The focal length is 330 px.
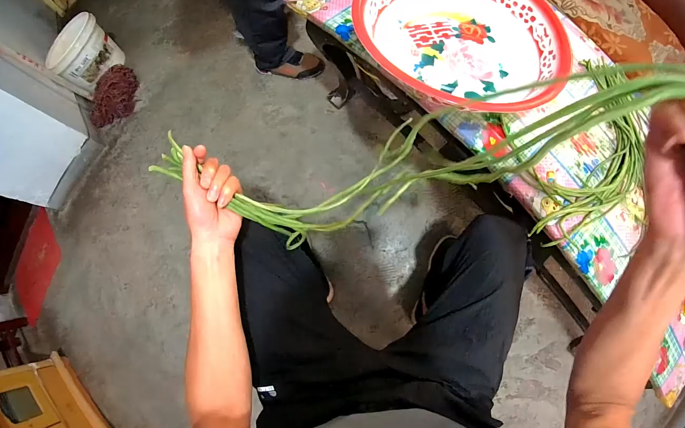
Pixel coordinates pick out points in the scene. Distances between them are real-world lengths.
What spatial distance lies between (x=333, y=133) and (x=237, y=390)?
33.23 inches

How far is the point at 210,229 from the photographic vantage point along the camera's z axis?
39.8 cm

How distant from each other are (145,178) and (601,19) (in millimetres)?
1677

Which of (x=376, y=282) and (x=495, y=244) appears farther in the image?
(x=376, y=282)

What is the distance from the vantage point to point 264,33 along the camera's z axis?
0.823 meters

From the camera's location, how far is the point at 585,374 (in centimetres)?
23.9

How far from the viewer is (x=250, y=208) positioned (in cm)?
43.4

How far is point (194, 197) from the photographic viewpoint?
1.288ft

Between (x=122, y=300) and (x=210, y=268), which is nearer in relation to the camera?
(x=210, y=268)

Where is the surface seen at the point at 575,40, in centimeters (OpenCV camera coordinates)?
(49.2, -40.9, 50.9)

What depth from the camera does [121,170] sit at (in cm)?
109.0

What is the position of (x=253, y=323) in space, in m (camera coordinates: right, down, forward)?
(-0.139, 0.161, 0.461)

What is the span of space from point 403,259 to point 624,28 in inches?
44.29

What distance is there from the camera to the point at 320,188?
100.3 centimetres

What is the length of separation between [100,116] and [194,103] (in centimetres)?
46.7

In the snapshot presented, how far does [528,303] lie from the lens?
2.904 ft

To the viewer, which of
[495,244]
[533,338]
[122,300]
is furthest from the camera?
[122,300]

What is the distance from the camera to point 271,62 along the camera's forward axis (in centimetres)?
98.1

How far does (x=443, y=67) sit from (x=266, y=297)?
47.7cm

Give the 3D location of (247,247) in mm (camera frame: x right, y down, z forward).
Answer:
(-150, 49, 498)

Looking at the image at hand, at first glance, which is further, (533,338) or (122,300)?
(122,300)

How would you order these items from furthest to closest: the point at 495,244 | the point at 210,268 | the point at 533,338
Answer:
the point at 533,338, the point at 495,244, the point at 210,268

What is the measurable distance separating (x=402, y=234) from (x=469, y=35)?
0.624 meters
